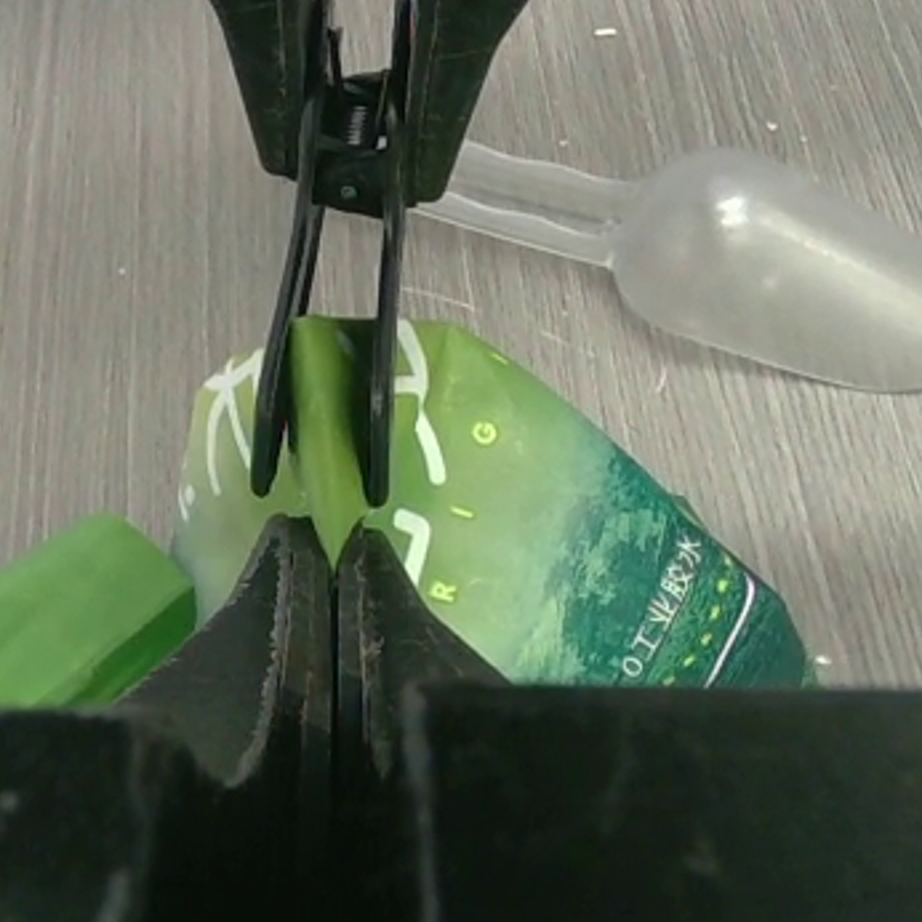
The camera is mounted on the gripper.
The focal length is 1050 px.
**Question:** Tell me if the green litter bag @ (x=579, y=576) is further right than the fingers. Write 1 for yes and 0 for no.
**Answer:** 1

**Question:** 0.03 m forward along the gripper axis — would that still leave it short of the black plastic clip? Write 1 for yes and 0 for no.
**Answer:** 1

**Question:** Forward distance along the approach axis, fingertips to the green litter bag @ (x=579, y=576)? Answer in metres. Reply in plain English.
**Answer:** Roughly 0.010 m.

